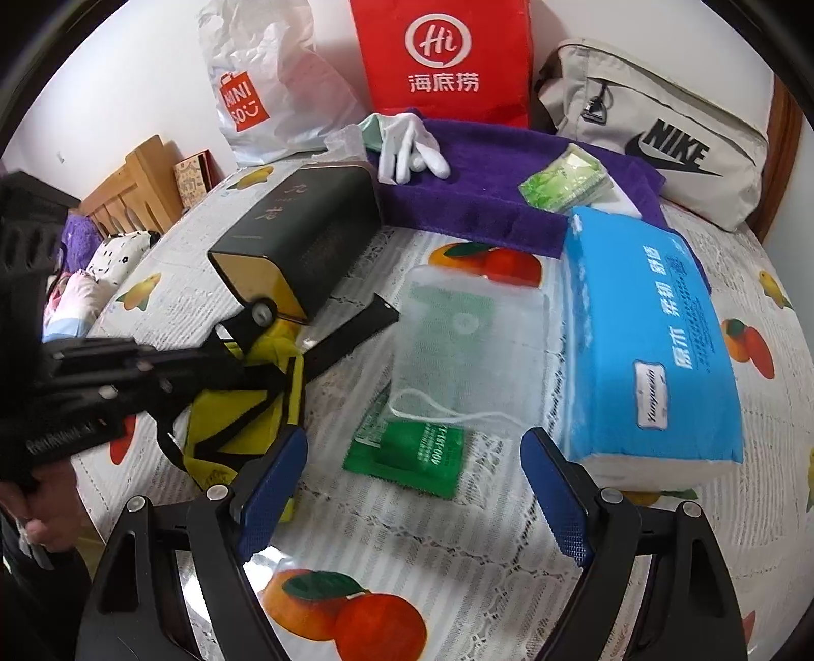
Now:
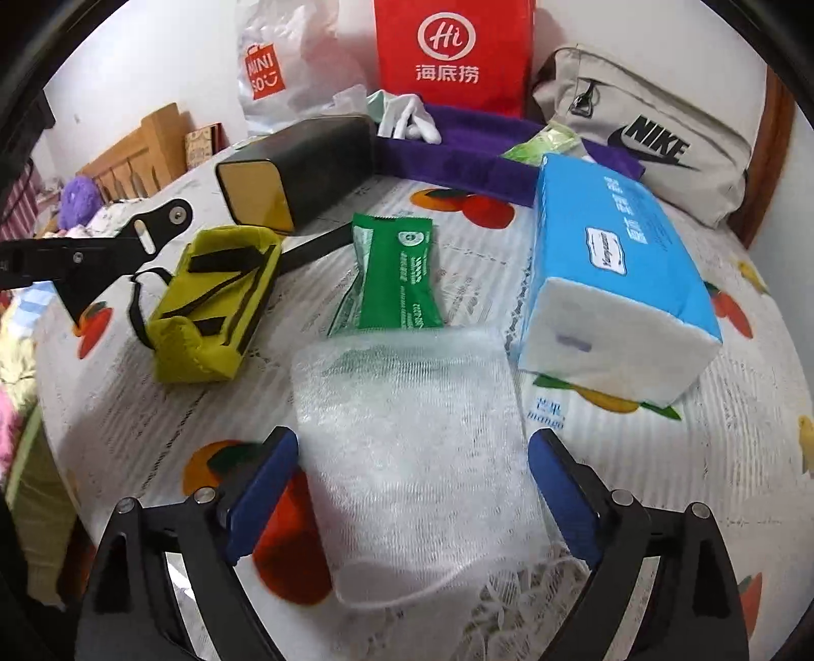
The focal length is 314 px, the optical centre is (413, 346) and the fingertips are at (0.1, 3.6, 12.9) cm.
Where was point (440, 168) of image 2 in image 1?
[457, 221]
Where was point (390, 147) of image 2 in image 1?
[398, 198]
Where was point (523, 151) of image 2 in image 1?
[544, 188]
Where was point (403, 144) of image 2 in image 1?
[412, 192]
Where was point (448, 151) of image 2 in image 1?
[464, 201]
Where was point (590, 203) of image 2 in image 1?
[634, 301]
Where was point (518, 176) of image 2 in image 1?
[544, 227]
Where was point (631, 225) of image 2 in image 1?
[676, 339]
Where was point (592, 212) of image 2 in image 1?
[637, 322]
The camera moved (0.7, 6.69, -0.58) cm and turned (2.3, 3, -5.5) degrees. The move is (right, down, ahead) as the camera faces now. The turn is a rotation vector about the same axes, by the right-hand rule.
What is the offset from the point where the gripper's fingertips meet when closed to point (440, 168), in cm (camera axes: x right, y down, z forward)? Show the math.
Same point in image 1: (457, 221)
Lens distortion: too large to triangulate
Depth ≈ 23.6 cm
Right of the camera ≈ 2.3 cm
Down from the camera ≈ -15.2 cm
From the fingertips = (right, down, depth) − fingertips = (2.3, -15.2, 23.6) − (0.1, 3.6, 12.9) = (2.2, -18.8, 10.7) cm
Between the fingers? no
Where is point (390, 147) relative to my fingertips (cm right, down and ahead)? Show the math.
Same point in image 1: (398, 198)
Lens distortion: too large to triangulate
Depth ≈ 24.0 cm
Right of the camera ≈ -2.0 cm
Down from the camera ≈ -17.8 cm
From the fingertips = (right, down, depth) − fingertips = (-2.0, -17.8, 24.0) − (0.1, 3.6, 12.9) = (-2.1, -21.4, 11.1) cm
Between the fingers? no
